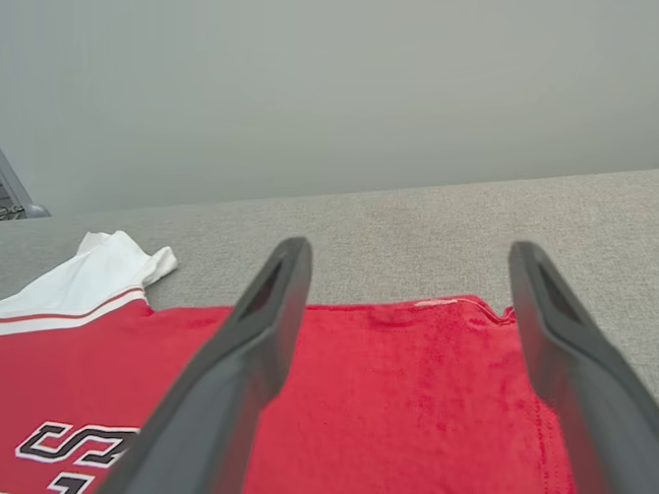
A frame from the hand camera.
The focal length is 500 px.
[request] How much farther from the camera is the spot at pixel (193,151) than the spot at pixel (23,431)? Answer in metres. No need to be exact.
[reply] 0.45 m
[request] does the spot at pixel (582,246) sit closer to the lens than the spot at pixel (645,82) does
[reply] yes
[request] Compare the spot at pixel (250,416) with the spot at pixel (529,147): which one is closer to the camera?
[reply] the spot at pixel (250,416)
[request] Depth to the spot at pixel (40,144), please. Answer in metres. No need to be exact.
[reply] 0.85 m
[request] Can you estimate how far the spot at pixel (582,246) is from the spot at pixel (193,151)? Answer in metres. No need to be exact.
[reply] 0.59 m
